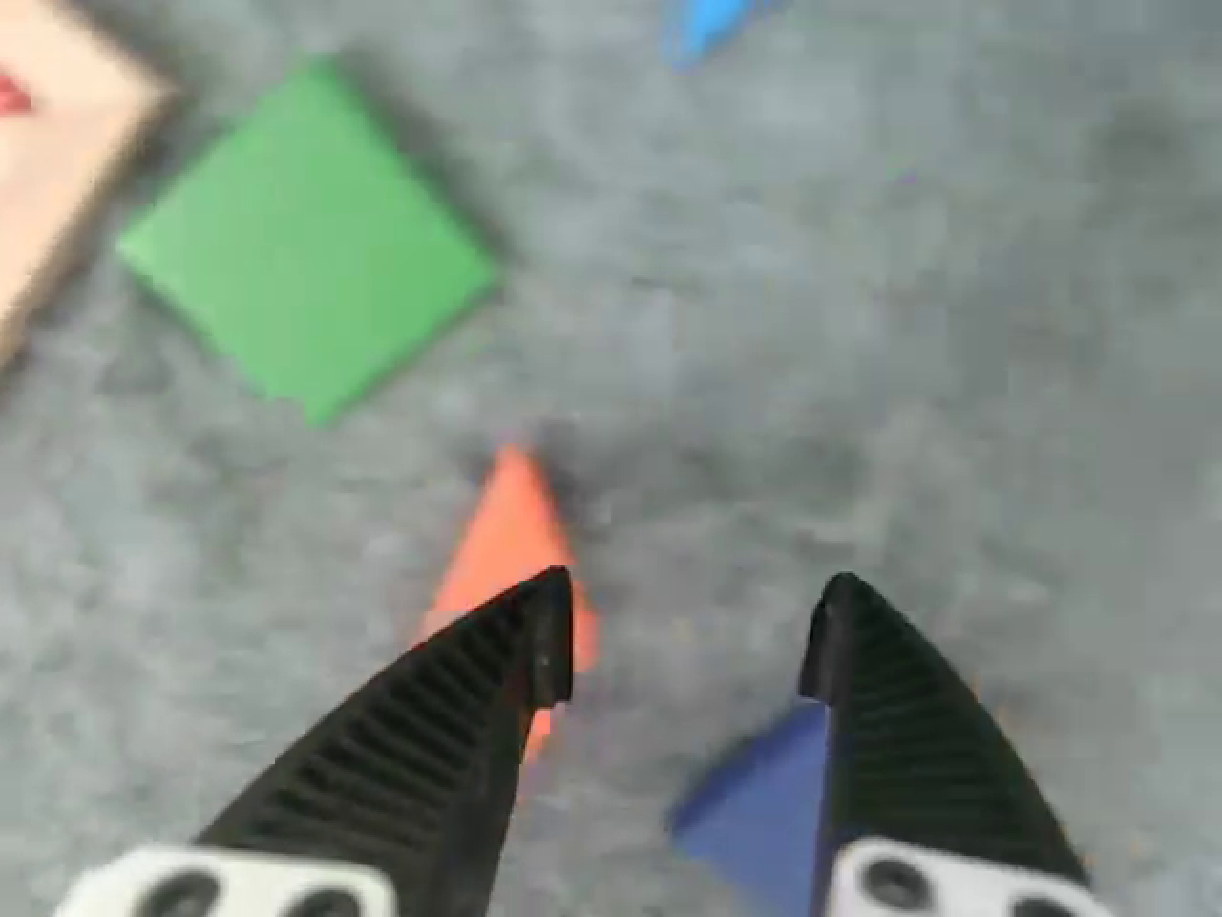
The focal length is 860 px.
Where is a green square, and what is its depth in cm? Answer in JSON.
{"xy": [306, 241], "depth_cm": 11.5}
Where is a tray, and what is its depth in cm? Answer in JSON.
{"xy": [60, 113], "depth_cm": 11.0}
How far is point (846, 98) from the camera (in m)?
0.124
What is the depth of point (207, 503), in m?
0.136
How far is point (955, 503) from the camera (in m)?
0.146
